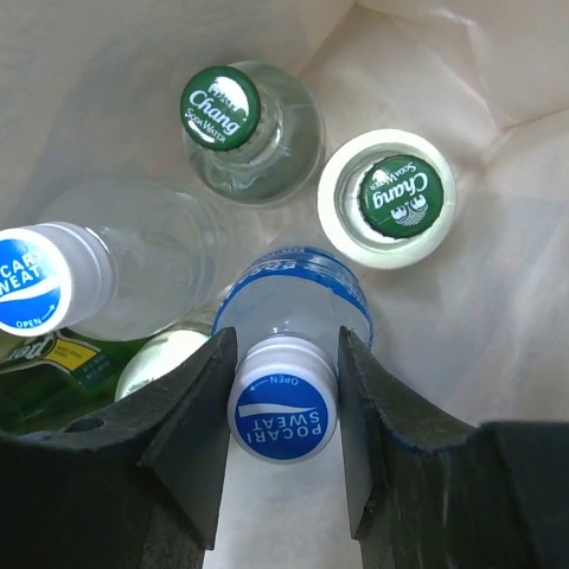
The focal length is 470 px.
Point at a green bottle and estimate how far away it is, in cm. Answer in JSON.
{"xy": [58, 376], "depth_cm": 21.6}
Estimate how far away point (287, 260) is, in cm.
17.3
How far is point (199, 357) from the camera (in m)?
0.12
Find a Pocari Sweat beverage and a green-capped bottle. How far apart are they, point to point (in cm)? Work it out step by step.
Pocari Sweat beverage: pixel (289, 302), depth ≈ 15.2 cm
Green-capped bottle: pixel (253, 123), depth ≈ 15.1 cm
Difference in the image plane ≈ 5.9 cm
Depth difference = 15.2 − 15.1 = 0.1 cm
Straight-line distance = √(difference in the image plane² + depth difference²) = √(5.9² + 0.1²) = 5.9 cm
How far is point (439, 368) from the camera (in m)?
0.17
